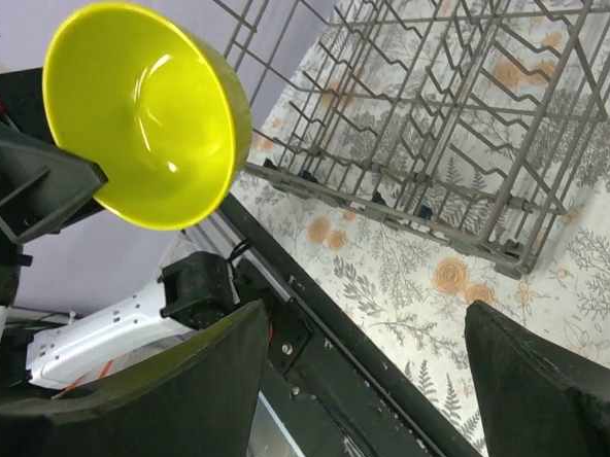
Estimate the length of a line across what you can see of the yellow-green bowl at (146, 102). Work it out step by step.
True size ~ 11.3 cm
Edge pixels: (46, 59), (236, 173)
Size in pixels = sqrt((236 - 46)**2 + (173 - 59)**2) = 222 px
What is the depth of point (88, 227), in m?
0.731
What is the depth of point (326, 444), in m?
0.508
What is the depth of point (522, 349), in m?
0.096
